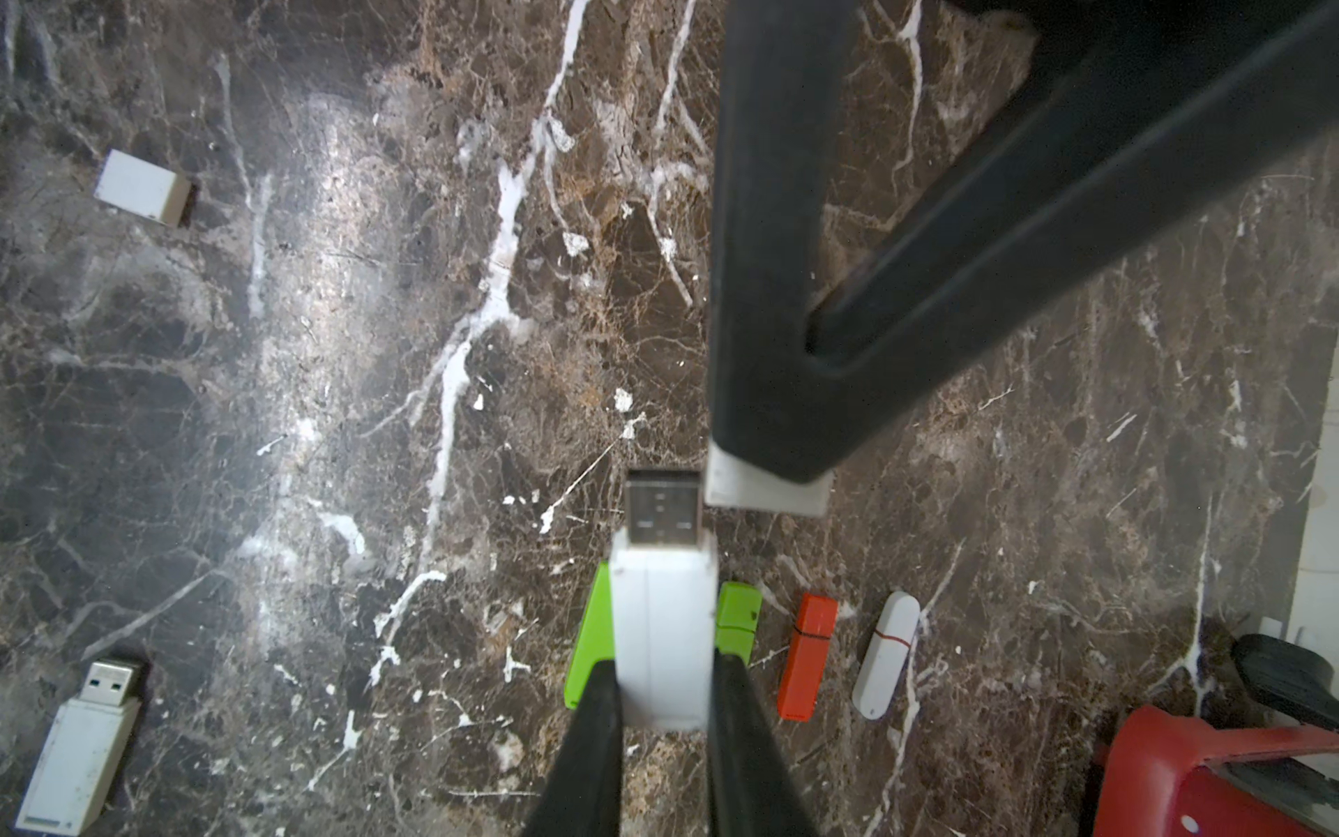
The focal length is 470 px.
Ignore everything else; how wide is the small white usb drive near 662,556? Tell me briefly.
Around 1.8cm across.
I want to know how far the small white usb drive near 662,556 is from the small white plastic block near 137,187. Tell me briefly.
~20.8cm
Which sits further from the lens, the small white usb drive near 662,556 or the small white plastic block near 137,187? Tell me briefly.
The small white plastic block is the more distant one.
